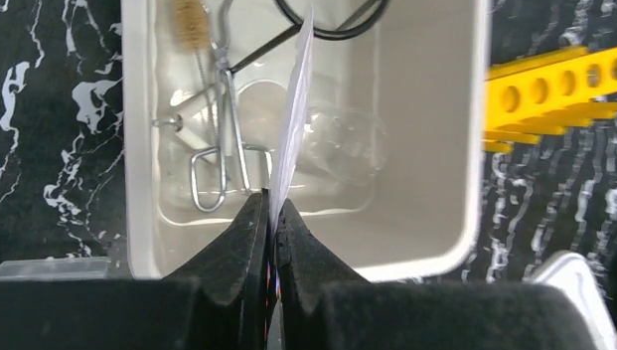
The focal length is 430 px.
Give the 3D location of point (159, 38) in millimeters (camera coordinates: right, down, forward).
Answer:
(-115, -105, 318)

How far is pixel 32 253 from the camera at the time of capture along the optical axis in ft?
1.038

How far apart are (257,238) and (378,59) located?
0.959 ft

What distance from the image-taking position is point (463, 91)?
0.277 meters

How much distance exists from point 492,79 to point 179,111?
0.813 feet

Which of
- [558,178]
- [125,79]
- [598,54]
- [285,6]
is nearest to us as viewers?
[125,79]

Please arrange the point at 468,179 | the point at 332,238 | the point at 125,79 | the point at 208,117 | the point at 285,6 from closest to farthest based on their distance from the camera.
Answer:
the point at 125,79 → the point at 285,6 → the point at 468,179 → the point at 332,238 → the point at 208,117

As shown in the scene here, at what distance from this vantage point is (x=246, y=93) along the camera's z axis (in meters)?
0.357

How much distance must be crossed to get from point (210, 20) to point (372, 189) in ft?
0.634

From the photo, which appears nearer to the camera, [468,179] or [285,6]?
[285,6]

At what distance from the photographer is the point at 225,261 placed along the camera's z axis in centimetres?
8.9

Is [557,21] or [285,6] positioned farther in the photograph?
[557,21]

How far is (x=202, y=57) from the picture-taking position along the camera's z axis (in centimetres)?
33.6

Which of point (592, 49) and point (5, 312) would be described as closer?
point (5, 312)

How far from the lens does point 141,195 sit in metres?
0.201

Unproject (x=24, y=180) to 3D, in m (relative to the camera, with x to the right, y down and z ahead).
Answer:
(-0.213, 0.004, 0.306)

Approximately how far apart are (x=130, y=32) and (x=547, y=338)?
0.203 meters

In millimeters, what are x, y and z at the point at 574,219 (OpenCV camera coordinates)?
(319, 52, 538)

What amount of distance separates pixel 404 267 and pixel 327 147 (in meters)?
0.151

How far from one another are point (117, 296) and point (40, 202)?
33.8 cm

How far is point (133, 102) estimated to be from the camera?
0.645 feet

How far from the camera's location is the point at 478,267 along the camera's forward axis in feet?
1.608

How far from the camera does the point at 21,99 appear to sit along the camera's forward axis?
297 mm
